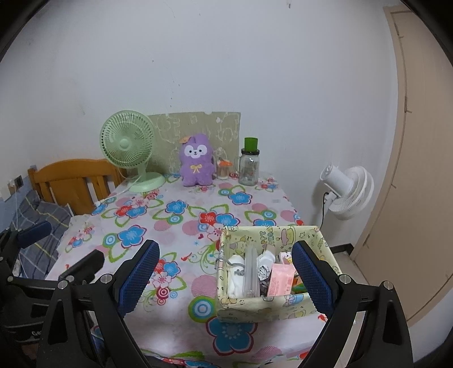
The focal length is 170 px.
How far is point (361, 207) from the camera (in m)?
0.598
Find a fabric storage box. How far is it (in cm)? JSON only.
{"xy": [283, 307], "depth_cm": 19.2}
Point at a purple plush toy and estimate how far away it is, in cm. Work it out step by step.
Position in the image: (195, 152)
Endpoints: (180, 160), (212, 159)
Size in the image = sqrt((212 - 180)^2 + (160 - 159)^2) = 32 px
Real size: about 12.9 cm
Depth = focal length * real size / size in the image = 170 * 12.9 / 32 = 68.5 cm
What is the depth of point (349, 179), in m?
0.687
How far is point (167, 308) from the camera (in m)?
0.259
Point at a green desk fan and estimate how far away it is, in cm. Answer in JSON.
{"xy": [126, 138], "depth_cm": 50.0}
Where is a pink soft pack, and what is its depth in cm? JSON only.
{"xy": [282, 275], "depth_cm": 25.6}
